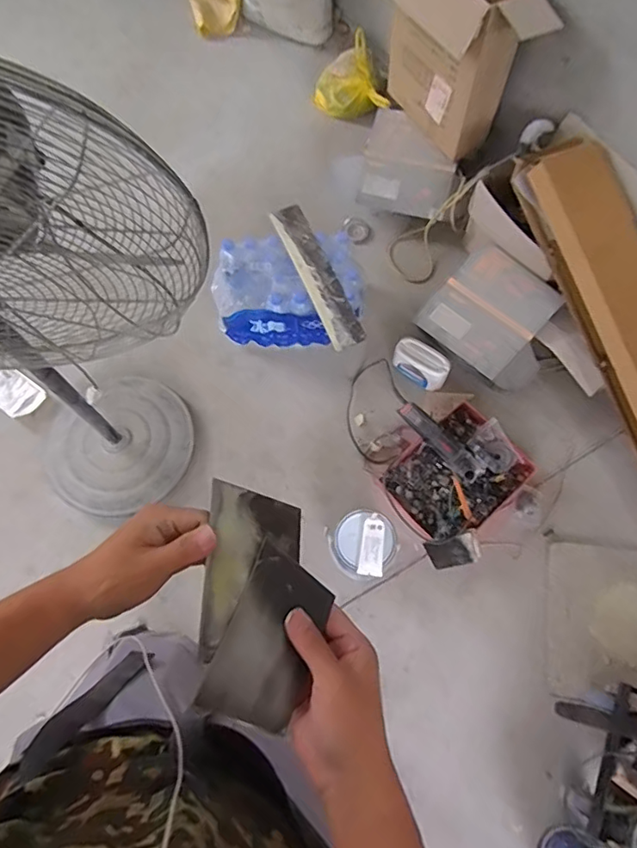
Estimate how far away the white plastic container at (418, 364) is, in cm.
152.5
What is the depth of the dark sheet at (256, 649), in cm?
42.0
